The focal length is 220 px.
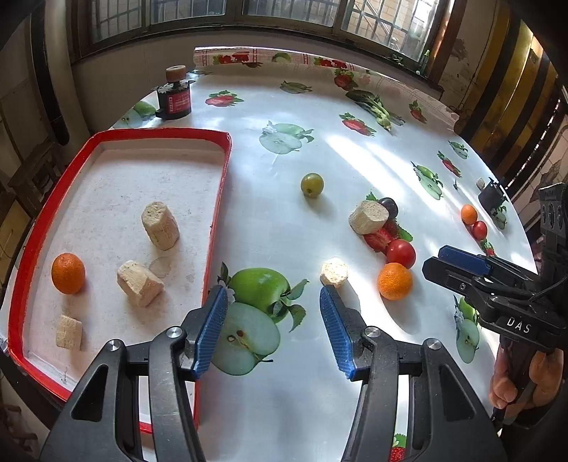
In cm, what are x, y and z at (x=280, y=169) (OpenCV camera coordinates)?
(1.0, -7.8, 26.2)

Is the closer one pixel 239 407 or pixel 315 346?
pixel 239 407

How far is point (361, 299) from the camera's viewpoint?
18.1 centimetres

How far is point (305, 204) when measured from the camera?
23.4 centimetres

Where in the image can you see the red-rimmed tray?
(212, 213)

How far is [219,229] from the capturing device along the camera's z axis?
204mm

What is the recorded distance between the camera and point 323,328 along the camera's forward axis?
0.164m

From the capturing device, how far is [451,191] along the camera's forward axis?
0.317 meters

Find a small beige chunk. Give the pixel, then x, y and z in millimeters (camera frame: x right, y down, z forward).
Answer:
(333,272), at (50, 32, 174)

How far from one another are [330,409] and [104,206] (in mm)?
291

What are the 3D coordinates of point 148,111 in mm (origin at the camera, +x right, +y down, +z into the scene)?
(-226, -221, 304)

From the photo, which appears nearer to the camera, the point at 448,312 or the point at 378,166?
the point at 448,312

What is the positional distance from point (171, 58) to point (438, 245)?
1639 millimetres

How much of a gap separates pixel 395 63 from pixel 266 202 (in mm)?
1385

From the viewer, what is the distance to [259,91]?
1.336 ft

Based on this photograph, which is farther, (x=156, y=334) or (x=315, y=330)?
(x=315, y=330)

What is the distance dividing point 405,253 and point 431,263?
5.3 centimetres

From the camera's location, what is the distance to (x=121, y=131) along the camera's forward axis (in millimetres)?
218

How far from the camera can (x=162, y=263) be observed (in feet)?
0.563

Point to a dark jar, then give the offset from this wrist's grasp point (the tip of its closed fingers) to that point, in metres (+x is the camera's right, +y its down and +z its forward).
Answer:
(174, 94), offset (-0.159, -0.258, 0.145)
